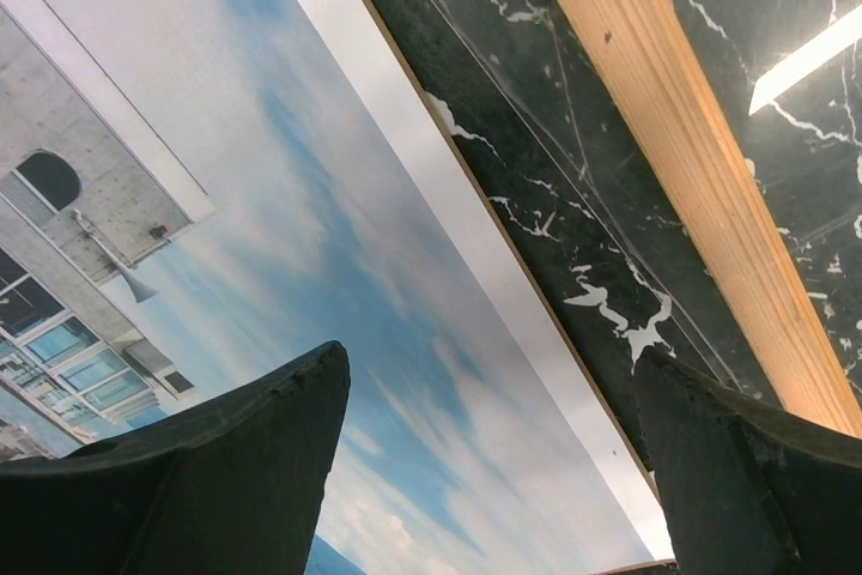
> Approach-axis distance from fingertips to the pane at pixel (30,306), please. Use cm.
3.7 cm.
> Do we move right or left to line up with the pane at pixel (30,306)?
Left.
